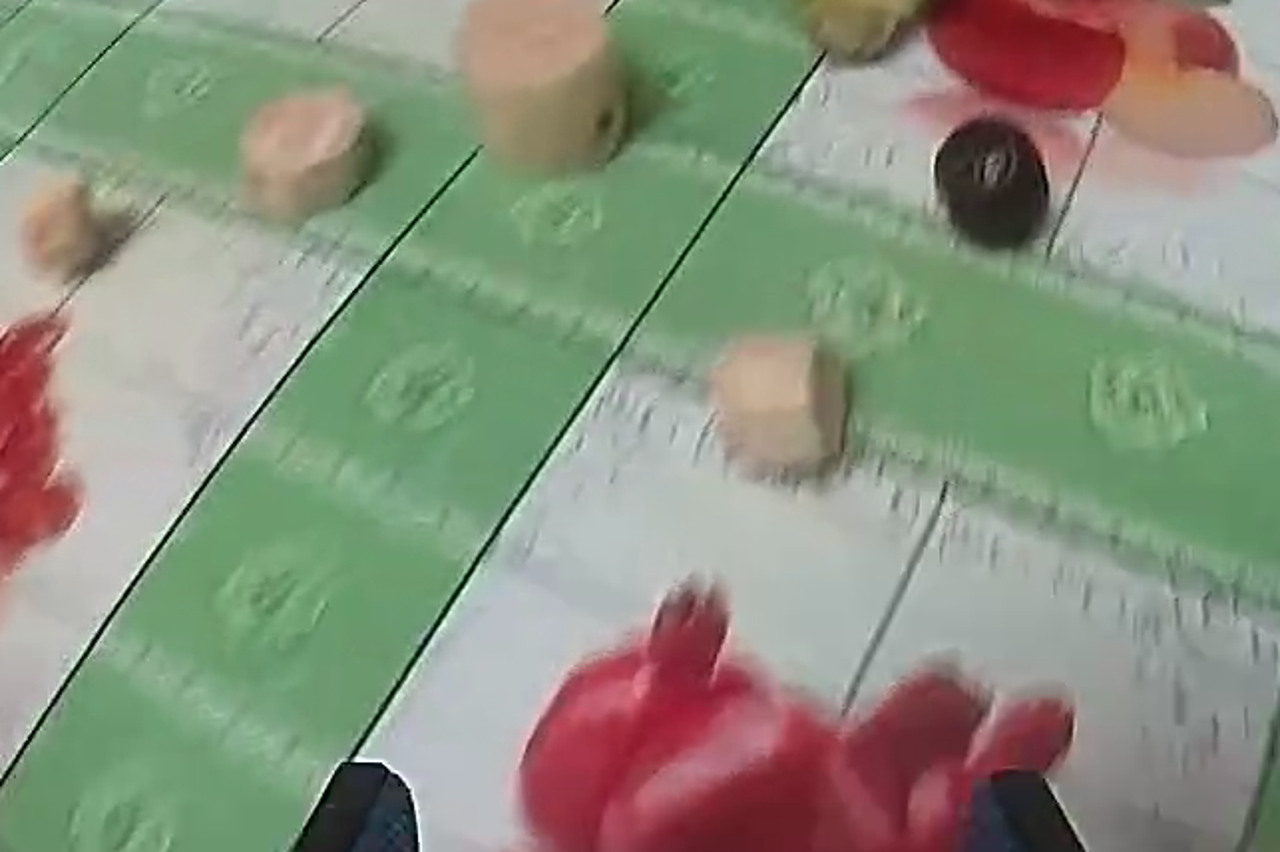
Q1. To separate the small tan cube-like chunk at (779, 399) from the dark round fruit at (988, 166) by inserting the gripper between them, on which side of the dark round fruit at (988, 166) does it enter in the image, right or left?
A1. left

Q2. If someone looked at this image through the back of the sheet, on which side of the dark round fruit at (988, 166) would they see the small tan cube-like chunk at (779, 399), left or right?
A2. right

